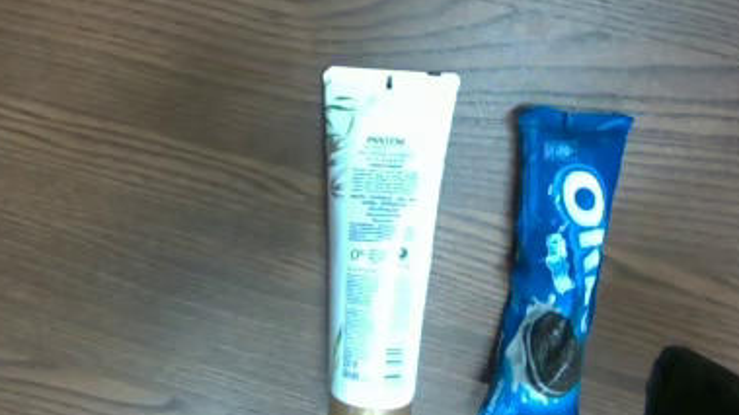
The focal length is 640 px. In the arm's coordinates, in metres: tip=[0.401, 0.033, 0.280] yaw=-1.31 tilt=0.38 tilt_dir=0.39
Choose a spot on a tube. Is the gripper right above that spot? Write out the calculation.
Tube: pixel (388, 106)
Going straight down, the gripper lands at: (326, 178)
Error right in the picture: about 0.035 m
Error up in the picture: about 0.041 m
Picture right, in the arm's axes = (cos(yaw), sin(yaw)) = (cos(-1.31), sin(-1.31)) = (0.258, -0.966)
Picture up, in the arm's axes = (-sin(yaw), cos(yaw)) = (0.966, 0.258)
Move = error right * picture right + error up * picture up = 0.035 * (0.258, -0.966) + 0.041 * (0.966, 0.258) = (0.049, -0.023) m
New position = tip + move = (0.401, 0.033) + (0.049, -0.023) = (0.450, 0.010) m
Distance to move = sqrt(0.049^2 + (-0.023)^2) = 0.054 m
Lined up (within 0.02 m)? 0.054 >= 0.02, so no
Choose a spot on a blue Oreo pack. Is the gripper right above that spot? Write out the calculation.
Blue Oreo pack: pixel (570, 143)
Going straight down, the gripper lands at: (326, 178)
Error right in the picture: about 0.133 m
Error up in the picture: about 0.024 m
Picture right, in the arm's axes = (cos(yaw), sin(yaw)) = (cos(-1.31), sin(-1.31)) = (0.258, -0.966)
Picture up, in the arm's axes = (-sin(yaw), cos(yaw)) = (0.966, 0.258)
Move = error right * picture right + error up * picture up = 0.133 * (0.258, -0.966) + 0.024 * (0.966, 0.258) = (0.057, -0.122) m
New position = tip + move = (0.401, 0.033) + (0.057, -0.122) = (0.458, -0.089) m
Distance to move = sqrt(0.057^2 + (-0.122)^2) = 0.135 m
Lined up (within 0.02 m)? 0.135 >= 0.02, so no
